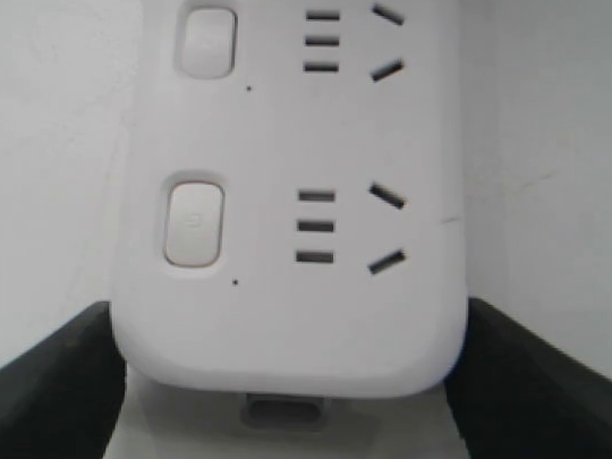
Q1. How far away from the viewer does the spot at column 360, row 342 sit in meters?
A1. About 0.094 m.

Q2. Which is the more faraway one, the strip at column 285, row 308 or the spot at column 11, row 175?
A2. The spot at column 11, row 175.

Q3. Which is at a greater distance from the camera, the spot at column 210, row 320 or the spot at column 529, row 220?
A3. The spot at column 529, row 220.

